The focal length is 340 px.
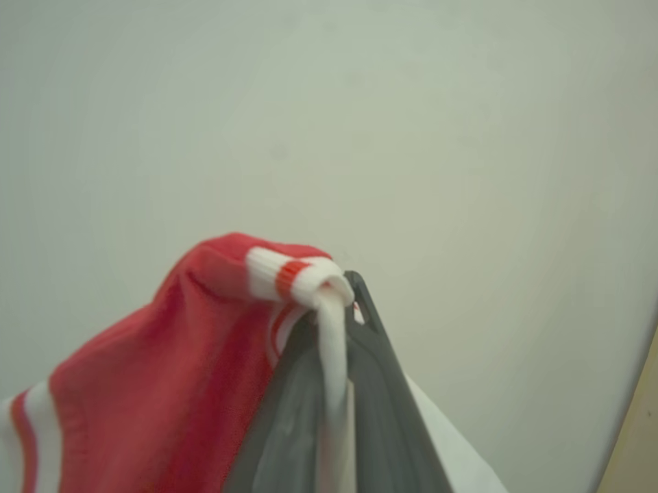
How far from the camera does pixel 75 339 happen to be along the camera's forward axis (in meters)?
0.473

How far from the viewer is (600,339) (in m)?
0.599

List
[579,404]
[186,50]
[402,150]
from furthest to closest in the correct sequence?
[579,404]
[402,150]
[186,50]

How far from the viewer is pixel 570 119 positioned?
23.26 inches

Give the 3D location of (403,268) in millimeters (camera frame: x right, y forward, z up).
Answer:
(134, 580, -38)

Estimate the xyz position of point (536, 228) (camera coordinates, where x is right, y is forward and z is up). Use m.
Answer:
(0.410, 0.621, 0.037)

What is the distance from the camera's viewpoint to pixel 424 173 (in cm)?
55.7

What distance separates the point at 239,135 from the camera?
499 mm

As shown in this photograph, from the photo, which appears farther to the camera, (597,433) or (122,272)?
(597,433)

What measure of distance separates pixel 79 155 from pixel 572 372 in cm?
92.4

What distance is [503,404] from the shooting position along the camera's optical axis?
65.6 cm

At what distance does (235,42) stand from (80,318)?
440 millimetres

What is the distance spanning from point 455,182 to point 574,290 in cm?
34.9

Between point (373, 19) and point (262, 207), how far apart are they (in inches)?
12.70

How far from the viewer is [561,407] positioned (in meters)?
0.623

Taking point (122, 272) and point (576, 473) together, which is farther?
point (576, 473)

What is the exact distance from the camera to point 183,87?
0.477m

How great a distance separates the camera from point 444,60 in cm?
53.5

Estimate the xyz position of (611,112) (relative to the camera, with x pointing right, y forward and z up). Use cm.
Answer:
(54.7, 59.9, 26.3)

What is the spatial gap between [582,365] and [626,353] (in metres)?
0.095

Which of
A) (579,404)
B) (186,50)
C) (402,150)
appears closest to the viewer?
(186,50)

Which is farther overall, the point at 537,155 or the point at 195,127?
the point at 537,155

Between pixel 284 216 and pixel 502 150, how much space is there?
401mm
